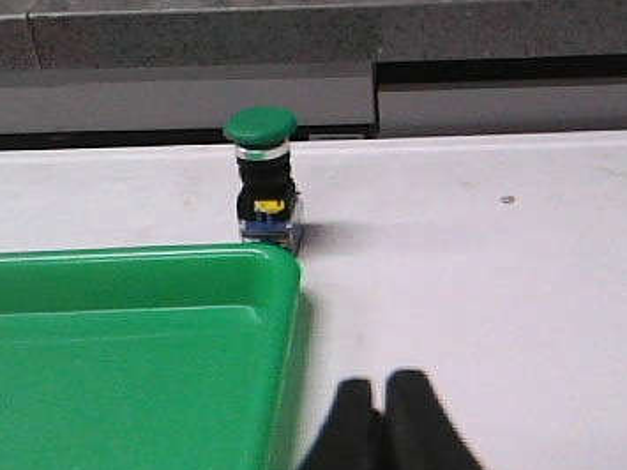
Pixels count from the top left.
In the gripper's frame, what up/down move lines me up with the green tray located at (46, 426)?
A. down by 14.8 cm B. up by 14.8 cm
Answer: A. down by 14.8 cm
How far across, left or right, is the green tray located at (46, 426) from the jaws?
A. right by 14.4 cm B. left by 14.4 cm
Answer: B. left by 14.4 cm
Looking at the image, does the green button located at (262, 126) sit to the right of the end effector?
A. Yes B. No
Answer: B. No
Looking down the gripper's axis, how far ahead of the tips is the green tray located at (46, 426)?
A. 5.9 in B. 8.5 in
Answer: B. 8.5 in
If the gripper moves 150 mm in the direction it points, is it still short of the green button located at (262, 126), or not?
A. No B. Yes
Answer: B. Yes
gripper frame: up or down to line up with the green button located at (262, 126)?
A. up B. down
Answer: B. down
